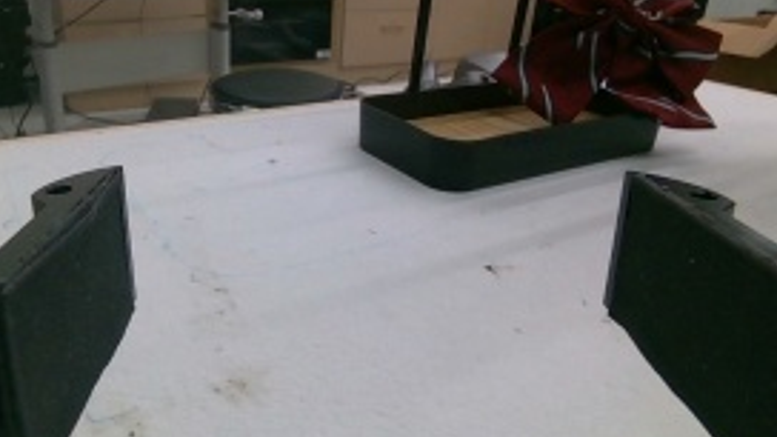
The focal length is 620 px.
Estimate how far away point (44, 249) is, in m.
0.066
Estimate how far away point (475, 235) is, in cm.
29.4
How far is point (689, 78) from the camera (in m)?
0.414
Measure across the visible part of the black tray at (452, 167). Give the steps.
True span ≈ 19.9 cm
Edge pixels: (361, 138), (655, 138)
Apparent span = 655 − 361 = 294 px
